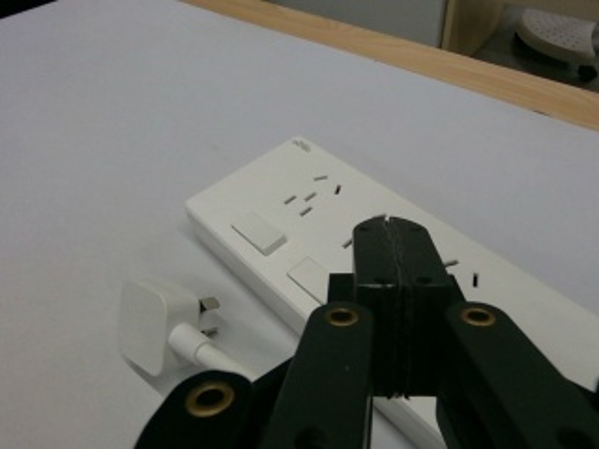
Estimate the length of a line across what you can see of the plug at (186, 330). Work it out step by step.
True size: about 3.0 cm
Endpoints: (185, 365), (188, 290)
Apparent size = sqrt((188 - 185)^2 + (365 - 290)^2) = 75 px
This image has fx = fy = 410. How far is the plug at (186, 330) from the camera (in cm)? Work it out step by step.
Depth = focal length * true size / apparent size = 410 * 3.0 / 75 = 16.4 cm
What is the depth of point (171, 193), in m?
0.260
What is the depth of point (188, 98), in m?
0.336
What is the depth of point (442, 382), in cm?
7.4
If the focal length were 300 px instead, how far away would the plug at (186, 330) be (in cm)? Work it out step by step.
Depth = focal length * true size / apparent size = 300 * 3.0 / 75 = 12.0 cm
